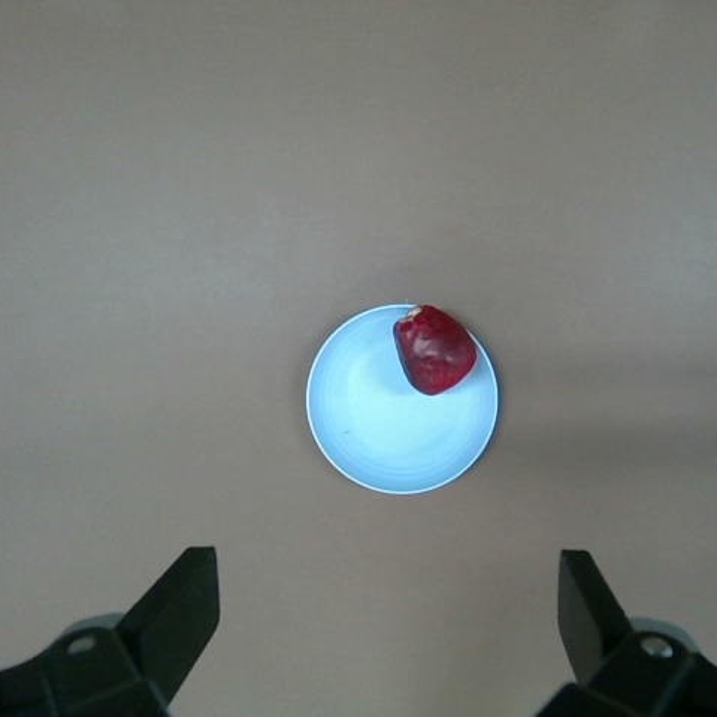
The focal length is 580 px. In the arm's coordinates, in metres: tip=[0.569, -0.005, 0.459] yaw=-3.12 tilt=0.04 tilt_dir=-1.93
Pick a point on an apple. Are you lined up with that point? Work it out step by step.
Apple: at (435, 344)
Spot straight below the gripper: (409, 400)
Offset right in the image: about 0.026 m
Offset up in the image: about 0.060 m
Image right, in the arm's axes = (cos(yaw), sin(yaw)) = (cos(-3.12), sin(-3.12)) = (-1.000, -0.022)
Image up, in the arm's axes = (-sin(yaw), cos(yaw)) = (0.022, -1.000)
Move = offset right * image right + offset up * image up = 0.026 * (-1.000, -0.022) + 0.060 * (0.022, -1.000) = (-0.025, -0.061) m
Target = tip + move = (0.569, -0.005) + (-0.025, -0.061) = (0.544, -0.066) m
Length of the move = sqrt((-0.025)^2 + (-0.061)^2) = 0.066 m
Lined up (within 0.02 m)? 0.066 >= 0.02, so no
